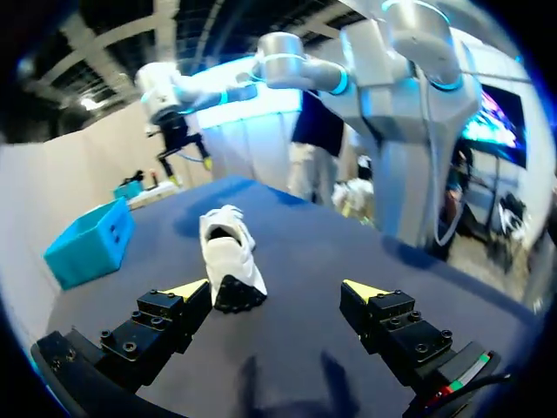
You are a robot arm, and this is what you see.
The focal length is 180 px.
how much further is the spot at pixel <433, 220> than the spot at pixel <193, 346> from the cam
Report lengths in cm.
34.6 centimetres
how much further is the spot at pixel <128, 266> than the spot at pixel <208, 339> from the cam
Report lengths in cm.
16.6 centimetres
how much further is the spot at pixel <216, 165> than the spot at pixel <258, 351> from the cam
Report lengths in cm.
196.8 centimetres
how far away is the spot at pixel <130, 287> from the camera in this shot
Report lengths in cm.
30.0 centimetres
